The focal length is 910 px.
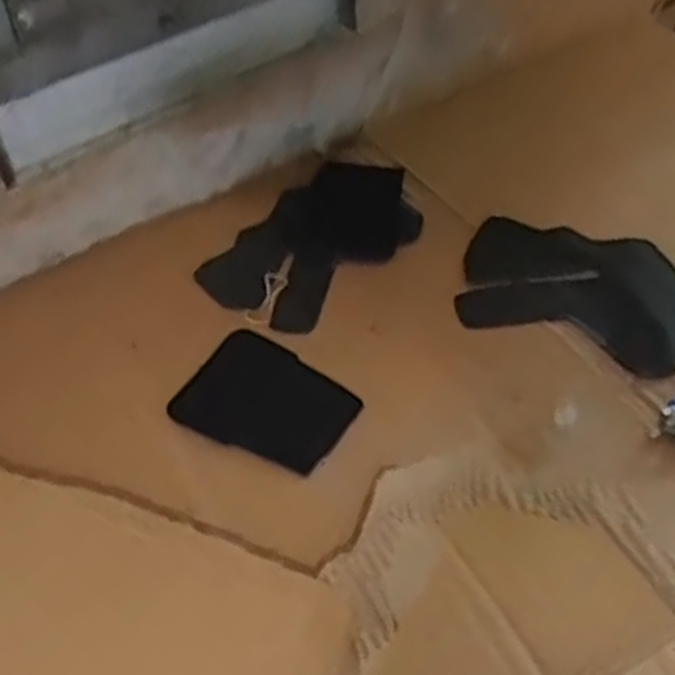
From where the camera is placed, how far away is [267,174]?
846mm

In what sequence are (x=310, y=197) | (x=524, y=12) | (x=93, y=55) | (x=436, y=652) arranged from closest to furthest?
1. (x=436, y=652)
2. (x=93, y=55)
3. (x=310, y=197)
4. (x=524, y=12)

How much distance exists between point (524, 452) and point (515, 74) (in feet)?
1.458

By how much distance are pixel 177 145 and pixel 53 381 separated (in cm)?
21.3

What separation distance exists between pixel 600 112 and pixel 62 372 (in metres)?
0.549

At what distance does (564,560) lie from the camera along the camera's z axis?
59.4 cm

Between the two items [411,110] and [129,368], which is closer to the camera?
[129,368]

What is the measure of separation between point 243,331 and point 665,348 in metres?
0.325

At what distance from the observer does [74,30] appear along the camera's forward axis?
2.145ft

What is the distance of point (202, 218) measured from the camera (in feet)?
2.707

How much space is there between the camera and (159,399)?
0.694 metres

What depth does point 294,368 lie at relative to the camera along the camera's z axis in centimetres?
70.8

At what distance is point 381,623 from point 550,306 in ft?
0.980

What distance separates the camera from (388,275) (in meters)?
0.750

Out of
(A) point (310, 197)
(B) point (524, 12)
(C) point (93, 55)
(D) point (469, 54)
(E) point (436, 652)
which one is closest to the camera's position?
(E) point (436, 652)

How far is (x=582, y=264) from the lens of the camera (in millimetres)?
760

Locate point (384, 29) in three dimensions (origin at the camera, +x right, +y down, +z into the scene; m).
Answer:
(0.035, -0.234, 0.700)

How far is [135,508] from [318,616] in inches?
5.63

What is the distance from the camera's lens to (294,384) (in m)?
0.705

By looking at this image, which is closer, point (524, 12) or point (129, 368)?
point (129, 368)

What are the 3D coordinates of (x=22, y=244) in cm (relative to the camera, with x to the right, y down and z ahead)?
(-24.3, -7.2, 69.8)

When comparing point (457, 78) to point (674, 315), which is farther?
point (457, 78)

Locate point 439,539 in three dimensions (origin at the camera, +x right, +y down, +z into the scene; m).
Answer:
(0.067, 0.133, 0.601)
